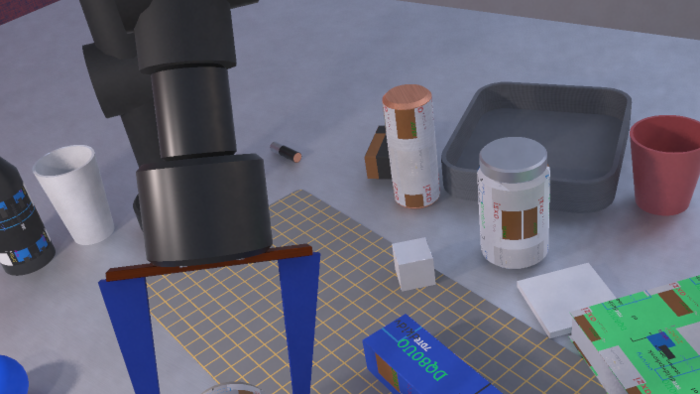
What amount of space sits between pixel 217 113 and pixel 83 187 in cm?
43.5

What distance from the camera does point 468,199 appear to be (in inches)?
33.08

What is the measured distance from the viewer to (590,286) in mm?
686

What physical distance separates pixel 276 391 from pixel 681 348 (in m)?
0.338

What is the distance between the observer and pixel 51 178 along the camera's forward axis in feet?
2.659

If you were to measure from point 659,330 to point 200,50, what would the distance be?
1.392 feet

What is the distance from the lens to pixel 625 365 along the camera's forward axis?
1.885 ft

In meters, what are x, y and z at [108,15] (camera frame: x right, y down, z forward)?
(-0.234, -0.176, 0.731)

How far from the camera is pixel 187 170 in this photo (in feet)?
1.415

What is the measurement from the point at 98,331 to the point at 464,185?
41.6 cm

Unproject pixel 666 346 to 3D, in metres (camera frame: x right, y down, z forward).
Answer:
(0.253, 0.120, 0.584)

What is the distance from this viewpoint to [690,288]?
0.633 meters

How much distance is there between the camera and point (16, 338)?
2.473ft

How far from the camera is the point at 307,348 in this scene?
0.482m

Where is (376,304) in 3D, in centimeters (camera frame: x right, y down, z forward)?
(2.6, 10.4, 71.8)

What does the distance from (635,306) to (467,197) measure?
25.7cm

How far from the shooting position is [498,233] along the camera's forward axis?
2.325 ft
